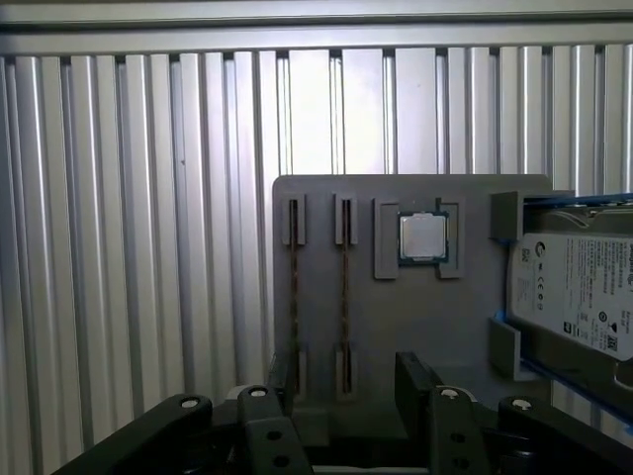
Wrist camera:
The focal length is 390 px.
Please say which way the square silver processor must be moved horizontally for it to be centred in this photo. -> left
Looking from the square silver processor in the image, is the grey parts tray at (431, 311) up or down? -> down
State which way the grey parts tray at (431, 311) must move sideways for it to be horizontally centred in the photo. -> left
